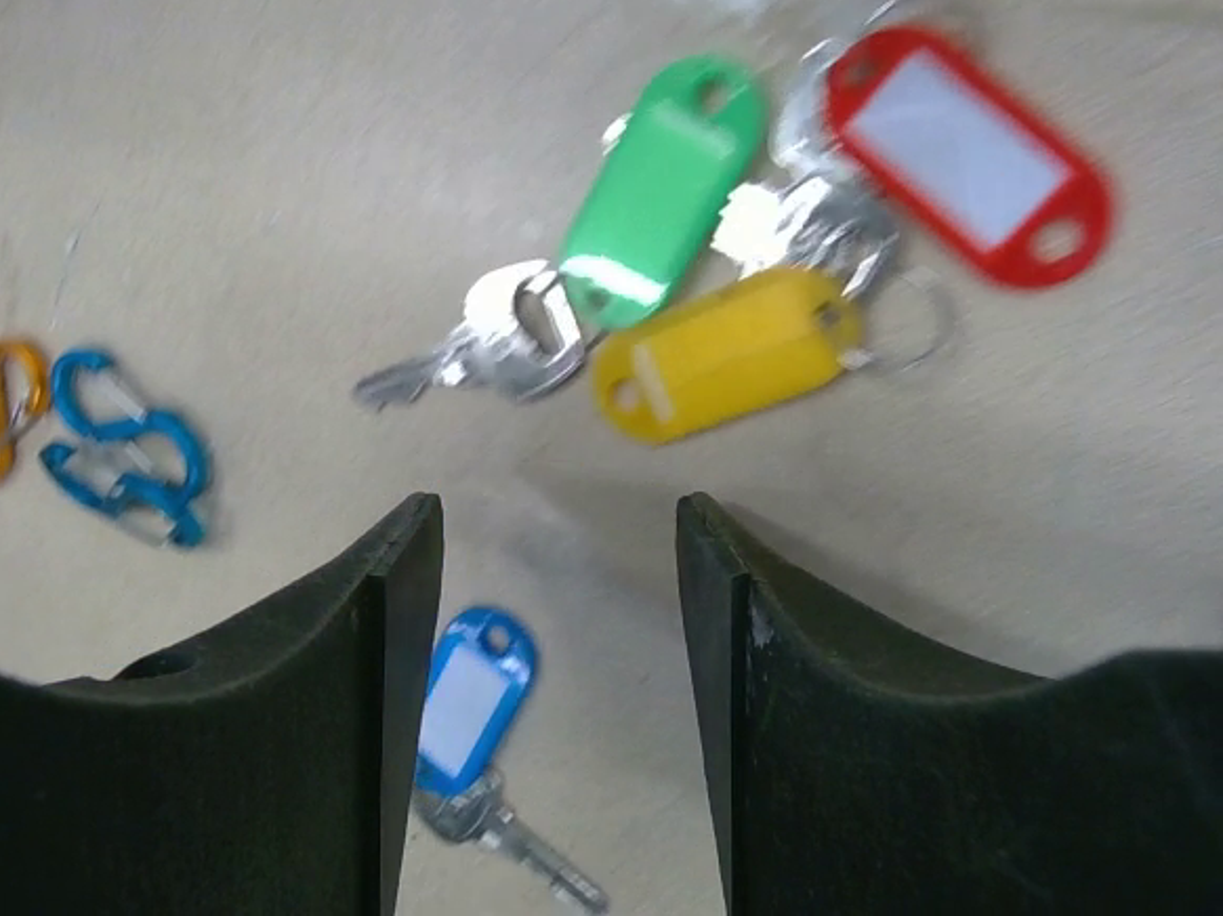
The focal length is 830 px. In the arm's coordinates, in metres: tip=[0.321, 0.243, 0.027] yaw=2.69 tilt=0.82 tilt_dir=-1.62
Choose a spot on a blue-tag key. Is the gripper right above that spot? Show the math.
Blue-tag key: at (469, 696)
Where the gripper would land: (588, 492)
Gap right in the picture ≈ -0.027 m
Gap up in the picture ≈ -0.048 m
Picture right, in the arm's axes = (cos(yaw), sin(yaw)) = (cos(2.69), sin(2.69)) = (-0.900, 0.436)
Picture up, in the arm's axes = (-sin(yaw), cos(yaw)) = (-0.436, -0.900)
Move = gap right · picture right + gap up · picture up = -0.027 · (-0.900, 0.436) + (-0.048) · (-0.436, -0.900) = (0.045, 0.031) m
New position = tip + move = (0.321, 0.243) + (0.045, 0.031) = (0.366, 0.274) m
Length of the move = √(0.045² + 0.031²) = 0.055 m
Lined up (within 0.02 m)? 0.055 ≥ 0.02, so no
